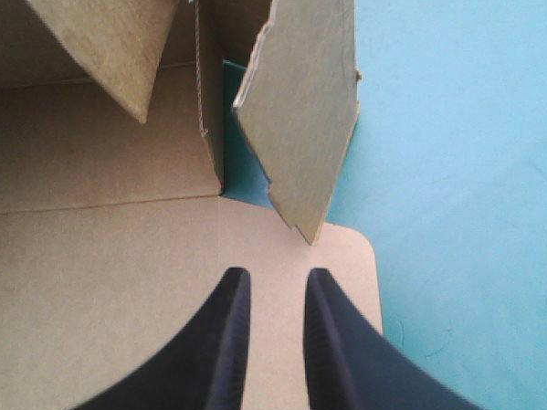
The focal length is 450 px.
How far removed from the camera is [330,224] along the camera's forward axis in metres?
0.284

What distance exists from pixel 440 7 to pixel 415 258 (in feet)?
0.555

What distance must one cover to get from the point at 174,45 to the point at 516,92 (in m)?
0.221

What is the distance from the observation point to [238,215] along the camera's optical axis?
295 millimetres

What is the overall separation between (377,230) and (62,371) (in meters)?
0.218

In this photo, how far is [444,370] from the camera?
0.260 meters

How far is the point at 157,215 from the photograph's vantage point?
0.304 m

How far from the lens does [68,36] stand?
132 mm

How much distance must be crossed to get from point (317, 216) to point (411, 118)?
9.4cm

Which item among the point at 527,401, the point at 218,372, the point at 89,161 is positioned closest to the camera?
the point at 218,372

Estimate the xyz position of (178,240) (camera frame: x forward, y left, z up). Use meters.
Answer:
(0.298, 0.062, -0.023)

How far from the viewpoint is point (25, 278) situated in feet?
1.024

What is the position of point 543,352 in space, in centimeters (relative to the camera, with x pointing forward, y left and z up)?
(25.3, -14.7, -8.0)

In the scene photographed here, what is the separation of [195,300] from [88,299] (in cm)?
7.4

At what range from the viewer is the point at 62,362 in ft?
0.970

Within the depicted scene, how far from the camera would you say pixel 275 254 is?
28.6 centimetres

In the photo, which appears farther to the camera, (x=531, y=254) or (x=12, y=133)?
(x=12, y=133)

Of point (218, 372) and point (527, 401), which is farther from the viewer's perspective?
point (527, 401)

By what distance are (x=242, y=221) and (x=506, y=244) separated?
15.8cm

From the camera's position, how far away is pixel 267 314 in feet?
0.917

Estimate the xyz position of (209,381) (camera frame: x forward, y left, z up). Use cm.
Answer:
(7.1, 1.0, -2.7)

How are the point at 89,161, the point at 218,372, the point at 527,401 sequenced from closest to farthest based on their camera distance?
the point at 218,372
the point at 527,401
the point at 89,161
